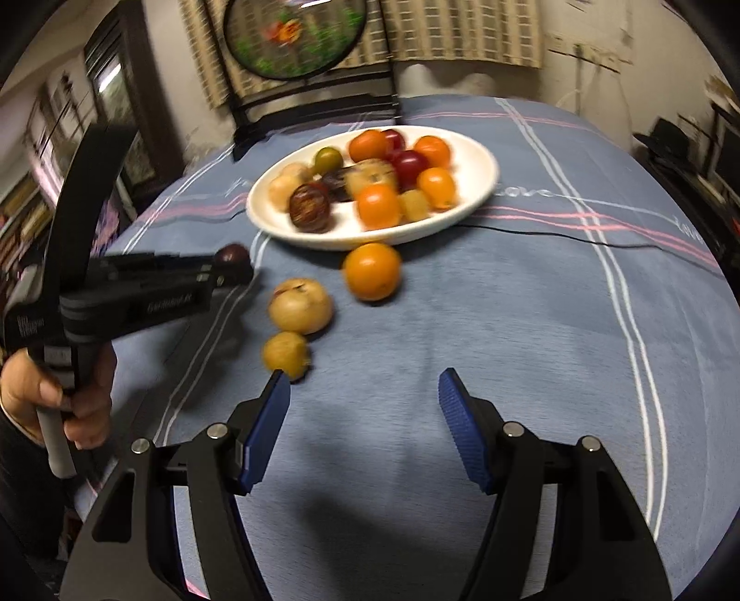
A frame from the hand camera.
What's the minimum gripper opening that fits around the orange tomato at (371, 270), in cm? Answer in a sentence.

The orange tomato at (371, 270) measures 3.6 centimetres across.

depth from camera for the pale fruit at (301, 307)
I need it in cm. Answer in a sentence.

The pale fruit at (301, 307) lies at roughly 16.4 centimetres from the camera.

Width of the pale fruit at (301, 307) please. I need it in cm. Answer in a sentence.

A gripper closing on the pale fruit at (301, 307) needs an opening of about 3.9 centimetres.

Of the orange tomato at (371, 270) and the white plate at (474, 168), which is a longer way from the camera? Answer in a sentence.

Of the orange tomato at (371, 270) and the white plate at (474, 168), the one with the larger depth is the white plate.

